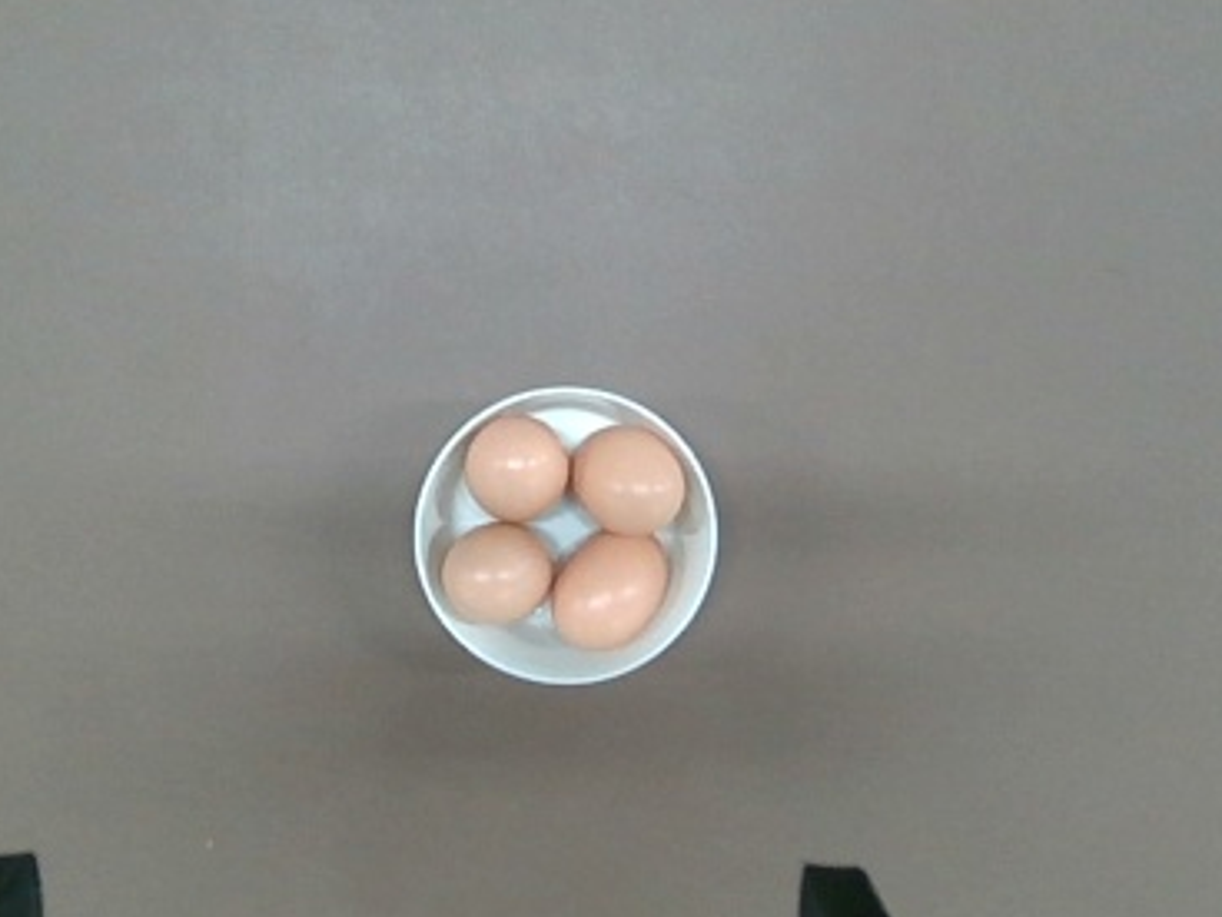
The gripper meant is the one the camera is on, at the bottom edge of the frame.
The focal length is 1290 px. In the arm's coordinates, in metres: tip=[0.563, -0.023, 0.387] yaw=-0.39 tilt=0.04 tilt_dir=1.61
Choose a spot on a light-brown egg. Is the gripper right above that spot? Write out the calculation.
Light-brown egg: pixel (513, 460)
Spot straight below the gripper: (494, 505)
Error right in the picture ≈ 0.008 m
Error up in the picture ≈ 0.018 m
Picture right, in the arm's axes = (cos(yaw), sin(yaw)) = (cos(-0.39), sin(-0.39)) = (0.925, -0.380)
Picture up, in the arm's axes = (-sin(yaw), cos(yaw)) = (0.380, 0.925)
Move = error right × picture right + error up × picture up = 0.008 × (0.925, -0.380) + 0.018 × (0.380, 0.925) = (0.014, 0.014) m
New position = tip + move = (0.563, -0.023) + (0.014, 0.014) = (0.577, -0.009) m
Length of the move = √(0.014² + 0.014²) = 0.01980 m
Lined up (within 0.02 m)? 0.01980 < 0.02, so yes
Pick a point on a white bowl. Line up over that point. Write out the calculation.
White bowl: pixel (526, 649)
Spot straight below the gripper: (494, 505)
Error right in the picture ≈ 0.012 m
Error up in the picture ≈ -0.060 m
Picture right, in the arm's axes = (cos(yaw), sin(yaw)) = (cos(-0.39), sin(-0.39)) = (0.925, -0.380)
Picture up, in the arm's axes = (-sin(yaw), cos(yaw)) = (0.380, 0.925)
Move = error right × picture right + error up × picture up = 0.012 × (0.925, -0.380) + (-0.060) × (0.380, 0.925) = (-0.012, -0.060) m
New position = tip + move = (0.563, -0.023) + (-0.012, -0.060) = (0.551, -0.083) m
Length of the move = √((-0.012)² + (-0.060)²) = 0.061 m
Lined up before moving (within 0.02 m)? 0.061 ≥ 0.02, so no
